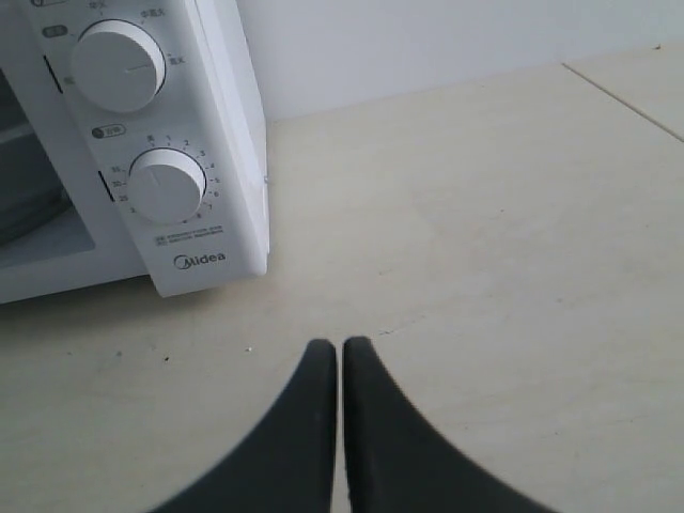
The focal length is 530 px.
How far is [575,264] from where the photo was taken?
384 mm

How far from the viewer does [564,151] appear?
1.694ft

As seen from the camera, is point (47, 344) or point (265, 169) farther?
point (265, 169)

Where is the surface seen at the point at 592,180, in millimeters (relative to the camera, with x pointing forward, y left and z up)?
(468, -223, 47)

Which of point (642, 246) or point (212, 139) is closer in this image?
point (212, 139)

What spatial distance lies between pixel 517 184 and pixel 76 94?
0.36m

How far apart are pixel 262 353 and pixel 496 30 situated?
1.690ft

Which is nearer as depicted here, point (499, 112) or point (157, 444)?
point (157, 444)

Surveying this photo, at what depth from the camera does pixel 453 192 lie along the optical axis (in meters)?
0.49

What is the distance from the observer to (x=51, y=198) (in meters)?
0.46

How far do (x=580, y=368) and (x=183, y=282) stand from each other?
271 mm

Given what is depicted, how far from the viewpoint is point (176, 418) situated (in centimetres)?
32.9

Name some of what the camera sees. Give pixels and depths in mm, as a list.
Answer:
- white wall (450, 44): 666 mm

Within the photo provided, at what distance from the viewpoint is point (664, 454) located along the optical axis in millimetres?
264

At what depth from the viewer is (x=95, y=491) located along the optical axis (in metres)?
0.30

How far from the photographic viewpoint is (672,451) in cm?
26.5

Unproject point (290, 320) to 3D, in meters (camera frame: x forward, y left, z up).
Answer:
(0.384, 0.036, -0.063)

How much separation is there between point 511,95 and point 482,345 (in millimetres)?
403
